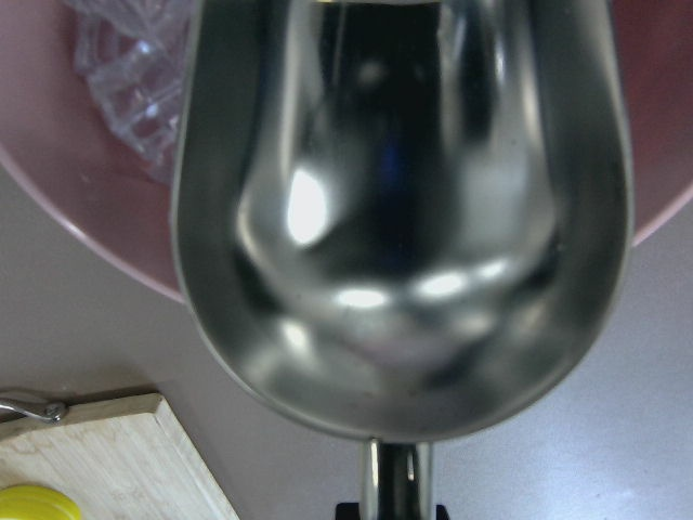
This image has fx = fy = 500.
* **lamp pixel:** no lamp in view
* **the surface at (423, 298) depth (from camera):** 11.9 cm
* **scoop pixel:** (401, 218)
